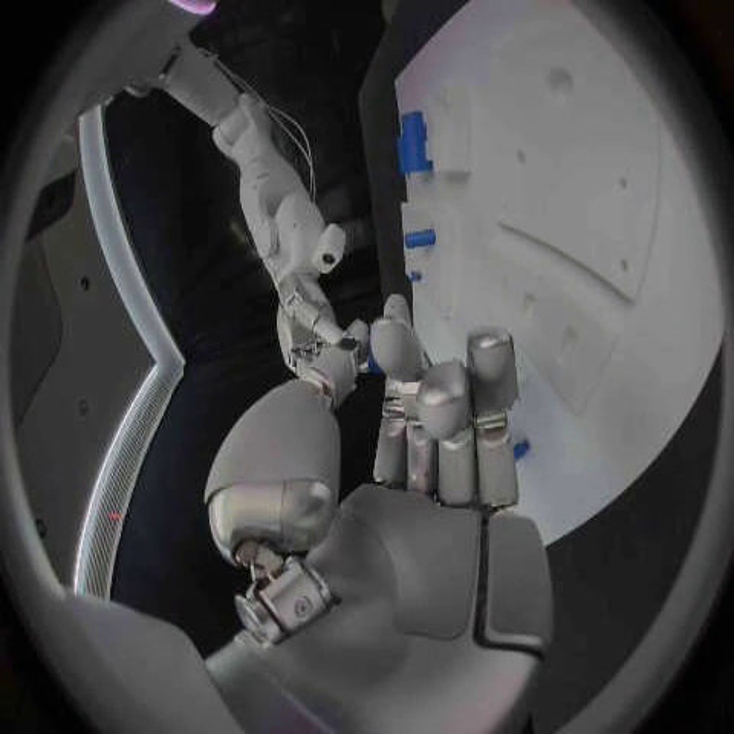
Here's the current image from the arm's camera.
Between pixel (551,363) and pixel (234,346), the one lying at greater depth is pixel (234,346).
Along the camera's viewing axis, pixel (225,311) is 1.153 meters out.
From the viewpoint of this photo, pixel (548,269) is 0.097 meters away.
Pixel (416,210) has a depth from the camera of 0.261 meters.
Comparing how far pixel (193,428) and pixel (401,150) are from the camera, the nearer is pixel (401,150).
